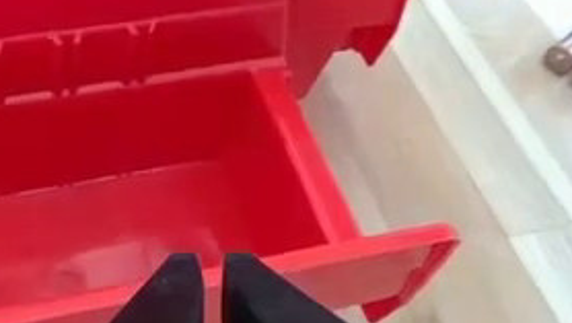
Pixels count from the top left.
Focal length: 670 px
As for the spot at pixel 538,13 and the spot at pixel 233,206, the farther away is the spot at pixel 538,13.
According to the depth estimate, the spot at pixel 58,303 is 117 mm from the camera.
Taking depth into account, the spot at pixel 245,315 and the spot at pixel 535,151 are 265 mm apart.
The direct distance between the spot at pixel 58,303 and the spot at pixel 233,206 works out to 143 mm.
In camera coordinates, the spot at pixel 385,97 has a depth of 319 mm.
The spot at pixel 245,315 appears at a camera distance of 87 mm.
